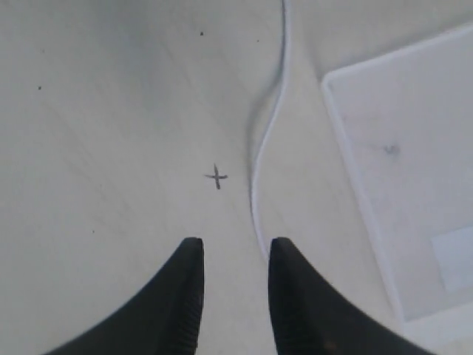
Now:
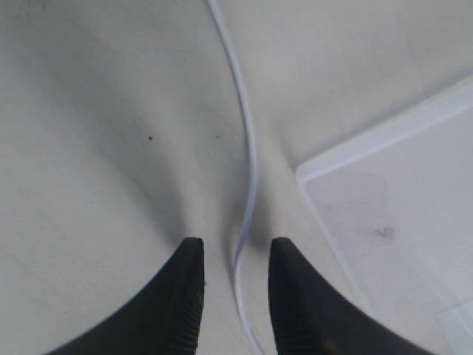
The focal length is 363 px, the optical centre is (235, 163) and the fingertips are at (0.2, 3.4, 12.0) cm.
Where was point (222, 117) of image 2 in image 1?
[265, 23]
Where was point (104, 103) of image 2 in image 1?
out of view
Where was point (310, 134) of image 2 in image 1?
[338, 49]
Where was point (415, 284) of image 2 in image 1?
[414, 204]
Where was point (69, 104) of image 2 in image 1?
out of view
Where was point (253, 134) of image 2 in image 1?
[289, 43]
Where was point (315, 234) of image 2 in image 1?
[330, 143]
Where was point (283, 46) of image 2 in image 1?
out of view
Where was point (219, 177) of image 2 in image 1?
[253, 78]
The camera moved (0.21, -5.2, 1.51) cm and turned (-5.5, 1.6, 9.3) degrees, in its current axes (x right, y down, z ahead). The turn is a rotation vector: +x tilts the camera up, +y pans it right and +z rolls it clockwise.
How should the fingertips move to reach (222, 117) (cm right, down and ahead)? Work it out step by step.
In image 1: (265, 23)
Lens distortion: small
With the camera's turn undone = (265, 23) rotated by (5.5, -1.6, -9.3) degrees = (229, -21)
Shift in y = -21 - 117 = -138 px
Pixels from centre = -21 - 163 = -184 px
Depth = (focal length × move down - pixels from centre × move ahead) / shift = (363 × (-5.2) - (-184) × 1.51) / (-138) = (-1887.6 - (-277.84)) / (-138) = -1609.76 / (-138) = 11.7 cm
Right of the camera = (x - centre x) × depth / focal length = (222 - 235) × 11.7 / 363 = -0.4 cm
Down from the camera = (y - centre y) × depth / focal length = (117 - 163) × 11.7 / 363 = -1.5 cm
Offset = (right, down, depth) - fingertips = (-0.4, -1.5, 11.7) - (0.2, 3.4, 12.0) = (-0.6, -4.9, -0.3) cm
Would the fingertips close on that exact spot? no
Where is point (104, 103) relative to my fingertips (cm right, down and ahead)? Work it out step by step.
In image 1: out of view, so can't triangulate
Depth ≈ 11.8 cm
Right of the camera = (x - centre x) × depth / focal length = (104 - 235) × 11.8 / 363 = -4.3 cm
Down from the camera = (y - centre y) × depth / focal length = (103 - 163) × 11.8 / 363 = -2.0 cm
Offset = (right, down, depth) - fingertips = (-4.3, -2.0, 11.8) - (0.2, 3.4, 12.0) = (-4.5, -5.4, -0.2) cm
Would the fingertips close on that exact spot? no
